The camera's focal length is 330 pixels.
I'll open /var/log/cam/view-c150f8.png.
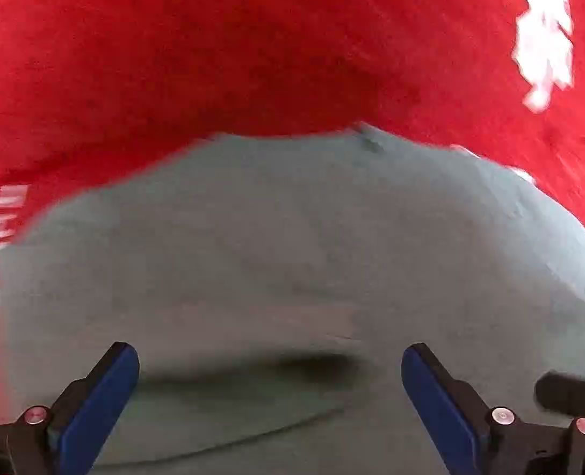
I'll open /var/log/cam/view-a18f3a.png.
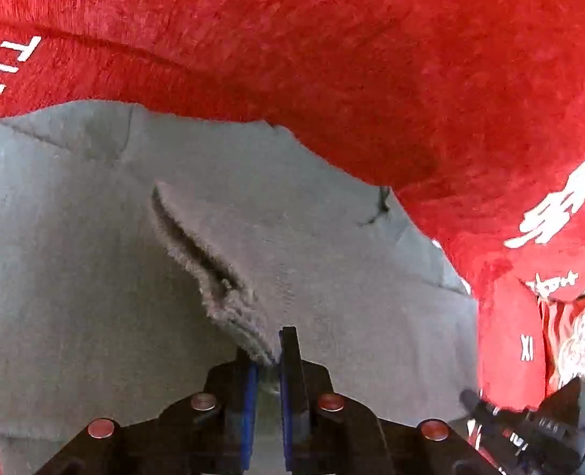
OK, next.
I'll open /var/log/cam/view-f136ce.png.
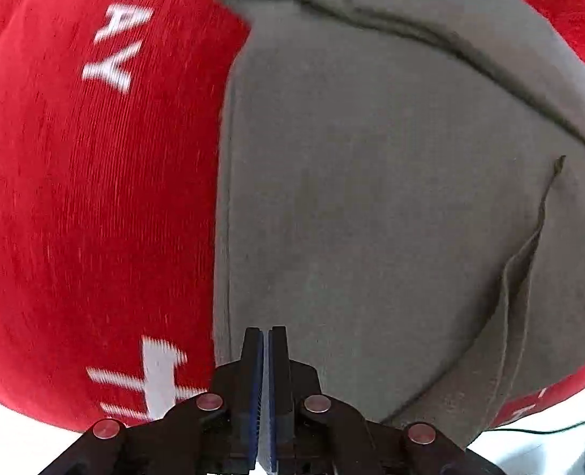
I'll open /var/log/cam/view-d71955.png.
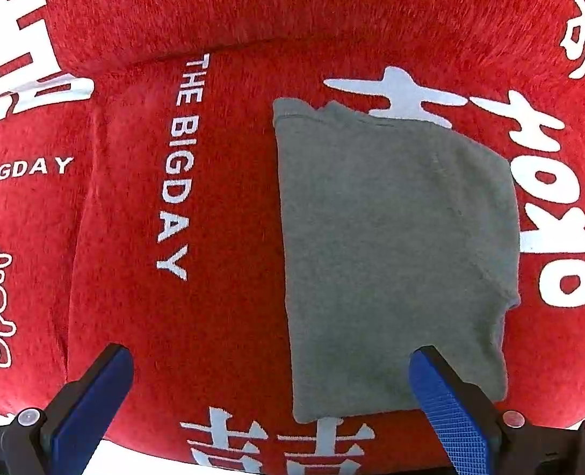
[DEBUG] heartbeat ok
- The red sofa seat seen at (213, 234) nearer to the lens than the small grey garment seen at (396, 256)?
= no
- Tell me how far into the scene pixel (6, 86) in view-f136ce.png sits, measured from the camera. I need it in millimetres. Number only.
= 196
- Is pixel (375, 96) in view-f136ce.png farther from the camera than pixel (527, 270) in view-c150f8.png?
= no
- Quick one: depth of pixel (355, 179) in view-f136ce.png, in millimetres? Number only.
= 188
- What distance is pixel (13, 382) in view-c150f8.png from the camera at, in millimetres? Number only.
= 138
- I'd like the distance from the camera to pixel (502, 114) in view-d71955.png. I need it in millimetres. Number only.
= 366
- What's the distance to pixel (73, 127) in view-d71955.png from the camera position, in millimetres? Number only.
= 389
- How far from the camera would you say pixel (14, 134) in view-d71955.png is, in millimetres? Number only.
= 371
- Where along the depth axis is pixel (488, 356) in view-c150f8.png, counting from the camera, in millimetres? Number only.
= 193
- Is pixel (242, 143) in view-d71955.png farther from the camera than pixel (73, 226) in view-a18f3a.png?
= yes
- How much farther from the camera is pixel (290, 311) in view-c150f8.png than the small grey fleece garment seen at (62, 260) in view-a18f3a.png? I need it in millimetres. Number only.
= 60
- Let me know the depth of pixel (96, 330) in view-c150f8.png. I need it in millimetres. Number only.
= 169
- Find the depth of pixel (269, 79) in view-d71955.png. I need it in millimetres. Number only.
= 378
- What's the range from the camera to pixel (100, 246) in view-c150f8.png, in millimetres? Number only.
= 204
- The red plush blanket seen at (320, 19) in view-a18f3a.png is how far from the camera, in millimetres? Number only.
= 165
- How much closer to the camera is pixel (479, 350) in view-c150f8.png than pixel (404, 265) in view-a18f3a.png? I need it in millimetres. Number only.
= 81
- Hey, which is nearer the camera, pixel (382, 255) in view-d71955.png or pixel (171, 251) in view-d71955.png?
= pixel (382, 255) in view-d71955.png
